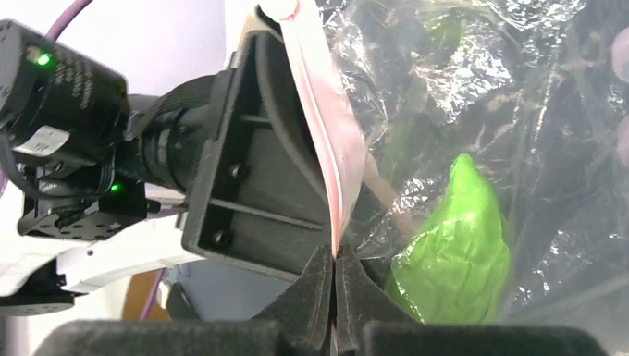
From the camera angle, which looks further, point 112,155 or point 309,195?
point 112,155

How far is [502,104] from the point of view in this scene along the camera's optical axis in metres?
0.379

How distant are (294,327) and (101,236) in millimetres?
264

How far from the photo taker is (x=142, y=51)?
0.620 metres

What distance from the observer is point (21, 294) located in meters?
0.413

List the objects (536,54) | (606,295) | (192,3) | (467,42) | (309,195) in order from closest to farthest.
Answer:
(309,195)
(606,295)
(536,54)
(467,42)
(192,3)

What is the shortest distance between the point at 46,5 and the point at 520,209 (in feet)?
1.990

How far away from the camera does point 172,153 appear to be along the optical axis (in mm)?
217

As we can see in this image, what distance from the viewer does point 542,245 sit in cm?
34.8

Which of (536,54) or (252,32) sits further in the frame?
(536,54)

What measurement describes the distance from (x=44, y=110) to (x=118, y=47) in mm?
477

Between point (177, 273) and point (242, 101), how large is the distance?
0.834 metres

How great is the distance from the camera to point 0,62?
180 mm

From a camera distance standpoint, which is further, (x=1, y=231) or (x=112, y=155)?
(x=1, y=231)

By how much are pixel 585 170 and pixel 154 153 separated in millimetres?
342

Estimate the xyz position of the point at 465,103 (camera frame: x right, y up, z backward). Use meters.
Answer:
(0.151, 0.074, -0.393)

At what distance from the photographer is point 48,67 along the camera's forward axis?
0.182m

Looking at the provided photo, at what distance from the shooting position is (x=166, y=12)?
1.952 ft

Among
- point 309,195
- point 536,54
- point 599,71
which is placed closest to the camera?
point 309,195

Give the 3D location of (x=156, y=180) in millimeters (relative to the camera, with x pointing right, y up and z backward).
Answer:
(-90, -2, -236)

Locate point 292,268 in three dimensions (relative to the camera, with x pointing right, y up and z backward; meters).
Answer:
(-0.009, -0.038, -0.165)

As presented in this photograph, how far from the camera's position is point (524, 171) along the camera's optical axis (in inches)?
14.31

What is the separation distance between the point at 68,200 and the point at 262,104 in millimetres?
148
